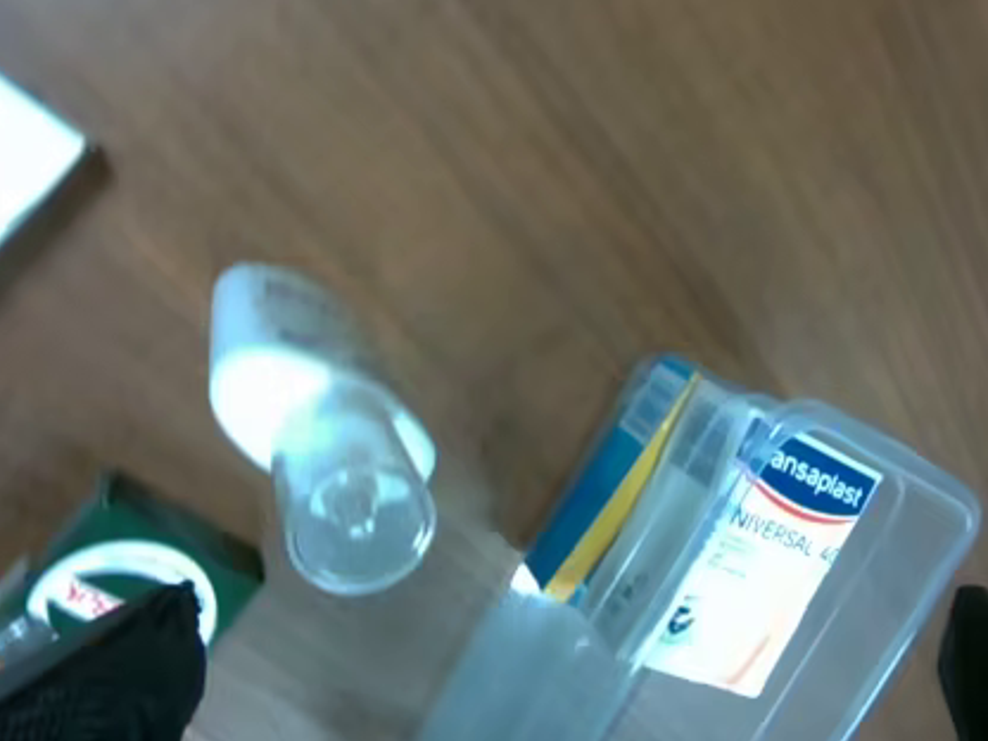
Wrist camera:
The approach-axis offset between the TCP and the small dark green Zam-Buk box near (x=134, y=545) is 12 cm.
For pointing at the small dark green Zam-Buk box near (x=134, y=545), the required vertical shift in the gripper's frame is down.
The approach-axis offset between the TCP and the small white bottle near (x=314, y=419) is 8 cm.
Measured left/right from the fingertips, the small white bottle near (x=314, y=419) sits 6 cm left.
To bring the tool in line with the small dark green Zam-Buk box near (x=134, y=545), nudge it left.
